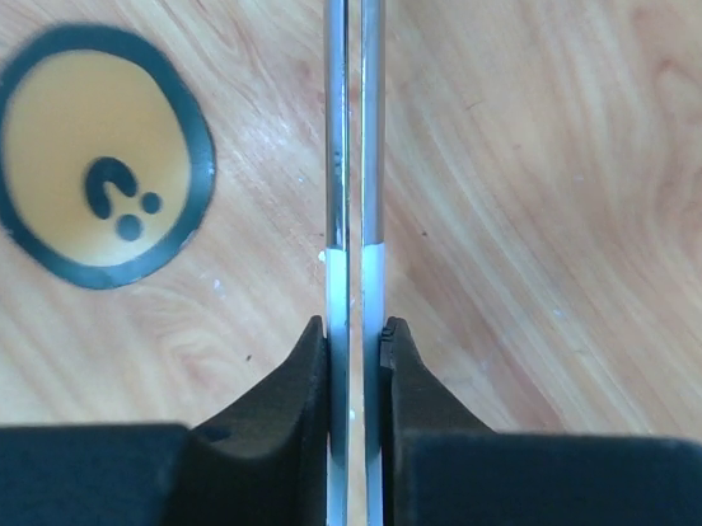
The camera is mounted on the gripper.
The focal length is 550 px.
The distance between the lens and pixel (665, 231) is 19 centimetres.
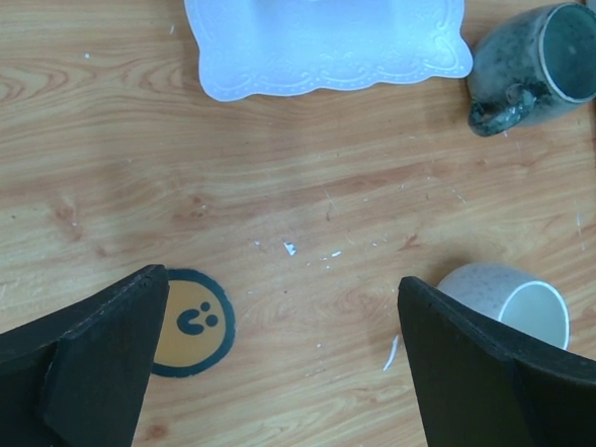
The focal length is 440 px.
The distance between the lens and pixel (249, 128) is 35 centimetres.
